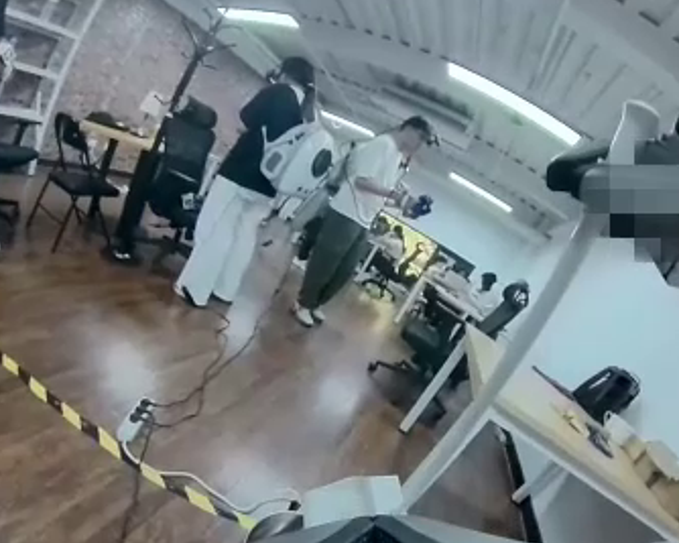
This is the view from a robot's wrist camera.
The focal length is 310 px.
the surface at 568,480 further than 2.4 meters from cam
no

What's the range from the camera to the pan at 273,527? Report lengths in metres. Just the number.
0.54

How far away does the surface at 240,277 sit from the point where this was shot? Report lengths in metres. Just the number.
2.09

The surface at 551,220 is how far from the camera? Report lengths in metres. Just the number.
4.51

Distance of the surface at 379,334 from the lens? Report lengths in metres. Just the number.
3.01

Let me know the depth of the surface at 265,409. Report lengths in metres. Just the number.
1.27

